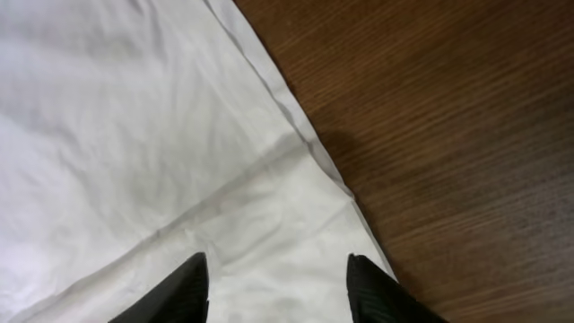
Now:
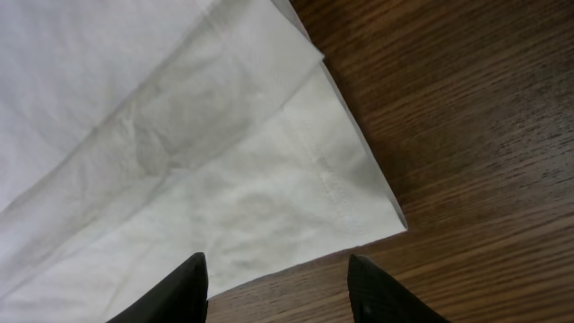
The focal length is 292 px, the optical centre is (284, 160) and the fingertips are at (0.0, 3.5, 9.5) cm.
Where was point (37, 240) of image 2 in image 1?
out of view
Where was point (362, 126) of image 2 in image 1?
[384, 248]
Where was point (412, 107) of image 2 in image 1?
[425, 236]
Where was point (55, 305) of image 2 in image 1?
out of view
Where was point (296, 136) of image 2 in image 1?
[329, 253]
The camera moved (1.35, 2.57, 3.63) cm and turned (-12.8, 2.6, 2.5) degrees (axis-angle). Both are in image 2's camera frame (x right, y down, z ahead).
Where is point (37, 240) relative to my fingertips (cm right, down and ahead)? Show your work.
Same point in image 1: out of view, so can't triangulate
Depth by eye: about 19.8 cm
Right of the camera: about -17.0 cm
Down from the camera: about 5.5 cm
From the fingertips = (right, down, depth) - fingertips = (-17.0, 5.5, 19.8) - (0.0, 3.5, 9.5) = (-17.0, 2.0, 10.3) cm
Between the fingers? no
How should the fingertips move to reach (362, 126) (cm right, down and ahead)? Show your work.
Same point in image 1: (384, 248)
Lens distortion: small
Without the rotation = (384, 248) rotated by (12.8, -2.6, -2.5) degrees = (368, 176)
Parallax in y = 176 - 126 = 50 px
Pixels from centre = 176 - 160 = 16 px
Depth = (focal length * move down - pixels from centre * move ahead) / parallax = (292 * 2.57 - 16 * 3.63) / 50 = (750.44 - 58.08) / 50 = 692.36 / 50 = 13.8 cm
Right of the camera = (x - centre x) * depth / focal length = (362 - 284) * 13.8 / 292 = 3.7 cm
Down from the camera = (y - centre y) * depth / focal length = (126 - 160) * 13.8 / 292 = -1.6 cm
From the fingertips = (right, down, depth) - fingertips = (3.7, -1.6, 13.8) - (0.0, 3.5, 9.5) = (3.7, -5.1, 4.3) cm
Between the fingers? no
